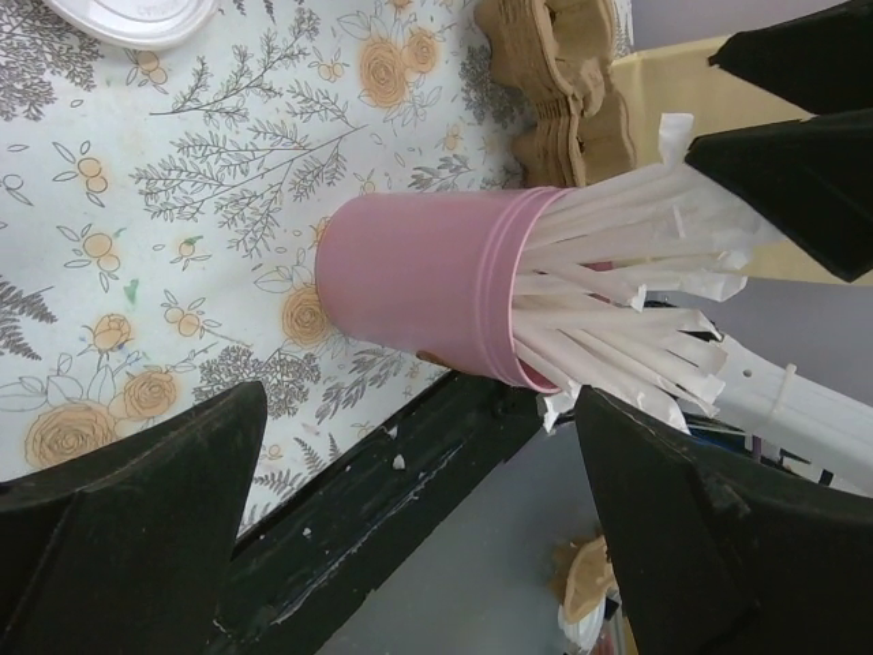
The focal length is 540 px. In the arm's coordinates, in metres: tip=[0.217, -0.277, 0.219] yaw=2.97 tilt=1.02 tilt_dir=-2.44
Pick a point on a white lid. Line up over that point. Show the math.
White lid: pixel (131, 23)
Going straight down, the gripper lands at: (153, 322)
Offset right in the image ≈ -0.006 m
Offset up in the image ≈ 0.142 m
Image right, in the arm's axes = (cos(yaw), sin(yaw)) = (cos(2.97), sin(2.97)) = (-0.985, 0.171)
Image up, in the arm's axes = (-sin(yaw), cos(yaw)) = (-0.171, -0.985)
Move = offset right * image right + offset up * image up = -0.006 * (-0.985, 0.171) + 0.142 * (-0.171, -0.985) = (-0.018, -0.141) m
Goal = tip + move = (0.217, -0.277) + (-0.018, -0.141) = (0.199, -0.418) m
Length of the move = sqrt((-0.018)^2 + (-0.141)^2) = 0.142 m
Already lined up (within 0.02 m)? 0.142 >= 0.02, so no
